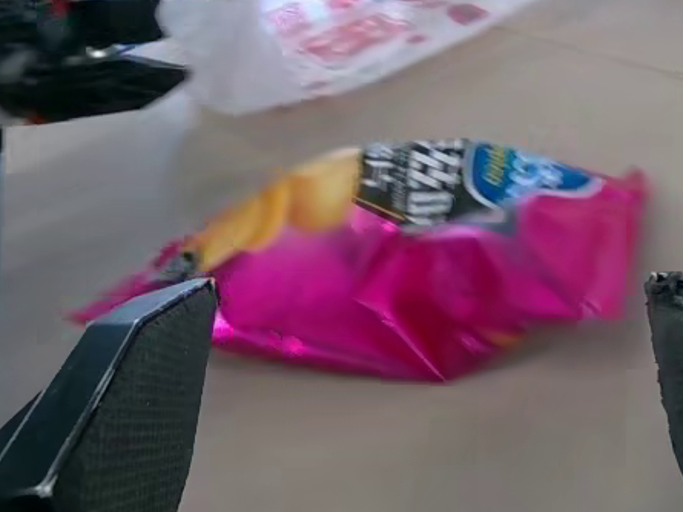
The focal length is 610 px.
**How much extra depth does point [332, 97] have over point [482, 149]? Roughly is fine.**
19cm

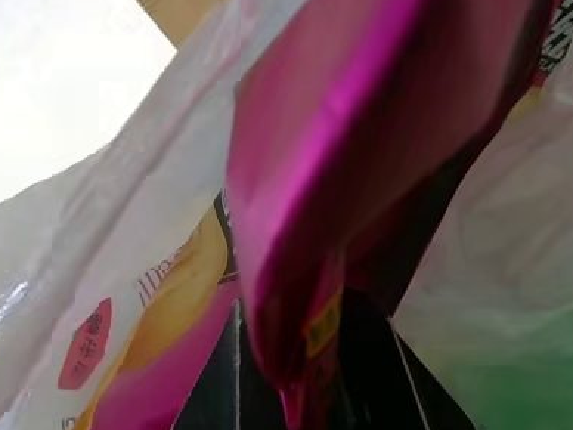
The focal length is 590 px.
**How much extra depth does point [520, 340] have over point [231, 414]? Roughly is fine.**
3cm

